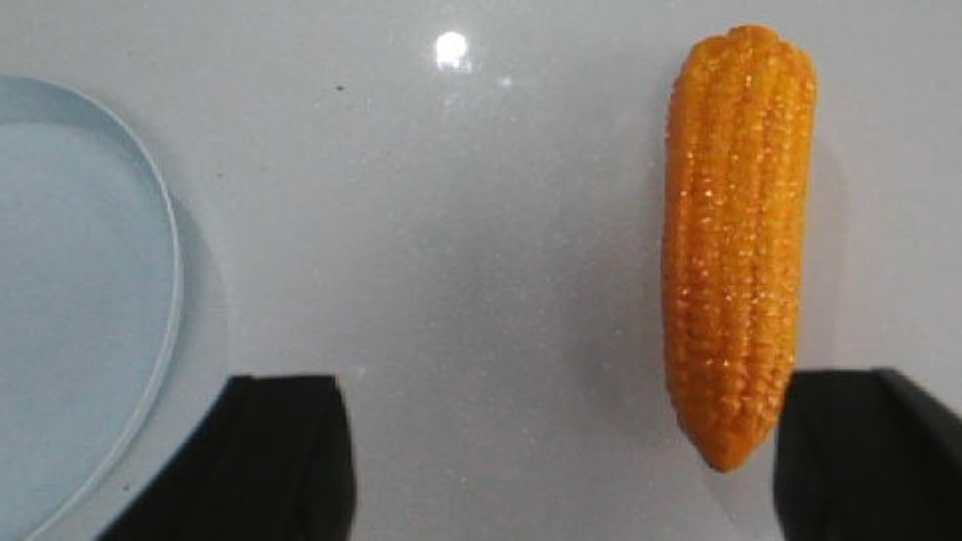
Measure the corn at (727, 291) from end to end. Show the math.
True span ≈ 13.7 cm
Edges: (714, 467), (748, 26)
Span in pixels = sqrt((748 - 714)^2 + (467 - 26)^2) = 442 px
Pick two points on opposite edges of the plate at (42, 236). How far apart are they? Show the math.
True span ≈ 16.1 cm
Edges: (44, 82), (44, 526)
Span in pixels = 526 - 82 = 444 px
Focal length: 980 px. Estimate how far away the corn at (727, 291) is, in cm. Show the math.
Depth = focal length * true span / span in pixels = 980 * 13.7 / 442 = 30.4 cm
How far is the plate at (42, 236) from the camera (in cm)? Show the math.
Depth = focal length * true span / span in pixels = 980 * 16.1 / 444 = 35.5 cm
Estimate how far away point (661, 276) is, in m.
0.300
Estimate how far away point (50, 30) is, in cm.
40.2
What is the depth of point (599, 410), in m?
0.318
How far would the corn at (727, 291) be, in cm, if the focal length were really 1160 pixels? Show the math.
Depth = focal length * true span / span in pixels = 1160 * 13.7 / 442 = 36.0 cm
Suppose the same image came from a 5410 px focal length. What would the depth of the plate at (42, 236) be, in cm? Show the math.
Depth = focal length * true span / span in pixels = 5410 * 16.1 / 444 = 196.2 cm
